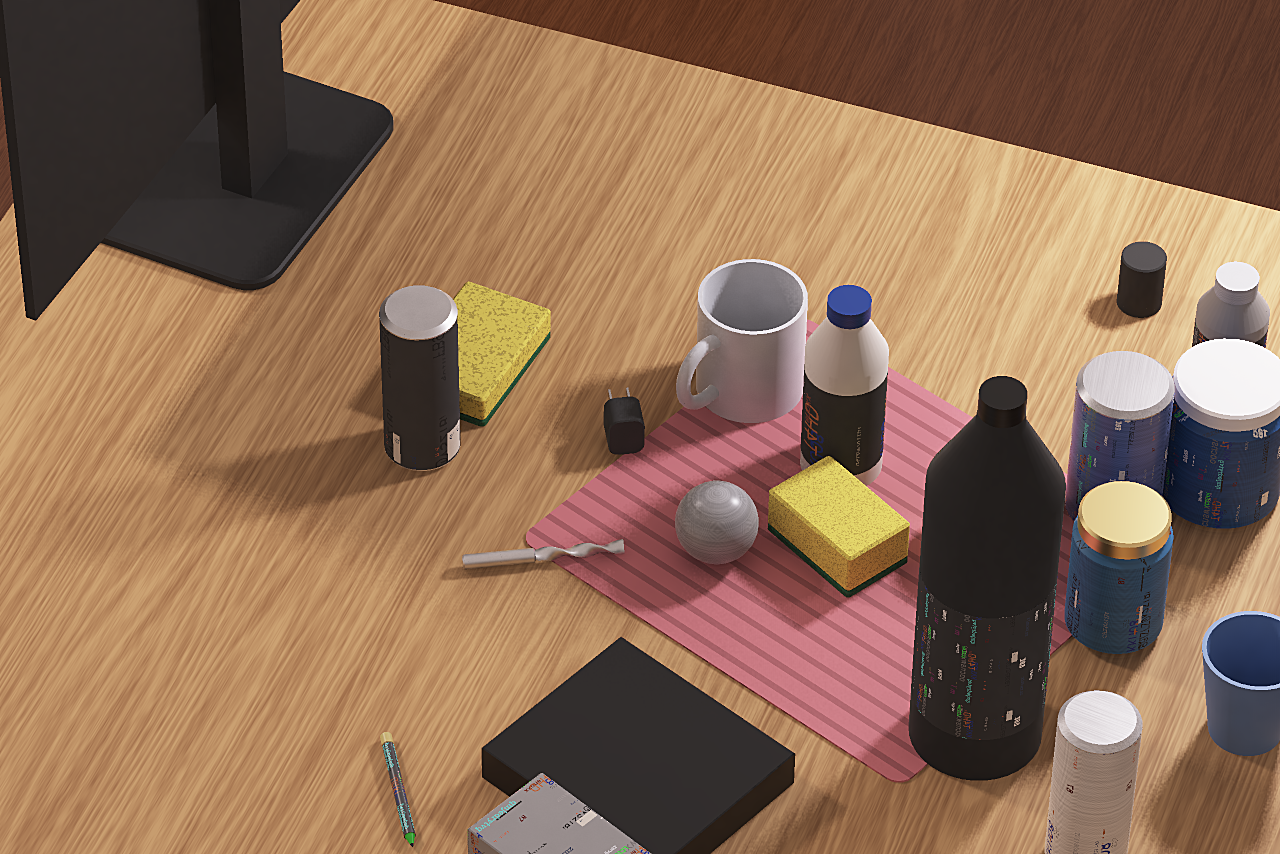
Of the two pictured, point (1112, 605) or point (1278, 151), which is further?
point (1278, 151)

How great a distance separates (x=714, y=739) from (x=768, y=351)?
328 millimetres

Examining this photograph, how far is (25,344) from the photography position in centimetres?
355.4

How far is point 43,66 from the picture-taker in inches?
130.93

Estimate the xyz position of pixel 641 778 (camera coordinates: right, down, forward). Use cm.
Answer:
(0.1, 22.7, 322.8)

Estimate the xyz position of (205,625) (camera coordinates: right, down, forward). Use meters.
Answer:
(-0.292, 0.133, 3.362)

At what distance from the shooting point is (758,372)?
346.7cm

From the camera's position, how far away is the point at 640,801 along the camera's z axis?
3214 mm

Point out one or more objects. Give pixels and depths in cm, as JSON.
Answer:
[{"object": "cup", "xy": [1243, 682], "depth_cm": 330.7}, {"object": "monitor", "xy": [170, 138], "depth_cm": 355.0}]

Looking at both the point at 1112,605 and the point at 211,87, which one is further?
the point at 211,87

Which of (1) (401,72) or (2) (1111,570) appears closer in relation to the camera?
(2) (1111,570)

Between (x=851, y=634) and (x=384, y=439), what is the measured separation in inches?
14.26

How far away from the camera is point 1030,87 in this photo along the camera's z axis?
17.095 ft

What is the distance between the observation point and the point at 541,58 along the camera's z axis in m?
3.781

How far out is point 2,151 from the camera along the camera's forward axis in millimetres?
5126

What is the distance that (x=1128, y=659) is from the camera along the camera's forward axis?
3.347m

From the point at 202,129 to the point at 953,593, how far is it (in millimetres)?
826

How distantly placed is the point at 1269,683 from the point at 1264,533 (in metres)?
0.163
